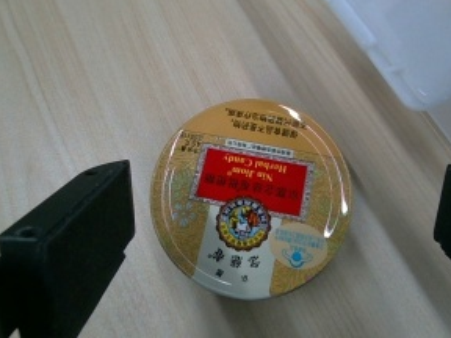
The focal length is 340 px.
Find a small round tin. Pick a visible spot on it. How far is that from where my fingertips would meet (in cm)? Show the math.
Where the fingertips would meet: pixel (276, 169), depth ≈ 11.2 cm
Small round tin: pixel (251, 180), depth ≈ 12.0 cm
Ahead = object depth - fingertip depth = 12.0 - 11.2 = 0.8 cm
Right of the fingertips ≈ -0.8 cm
Down from the fingertips ≈ 0.4 cm
Distance = √(ahead² + right² + down²) = √(0.8² + (-0.8)² + 0.4²) = 1.2 cm
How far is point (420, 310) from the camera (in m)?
0.127
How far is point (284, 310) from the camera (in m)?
0.128
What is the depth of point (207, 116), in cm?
12.8
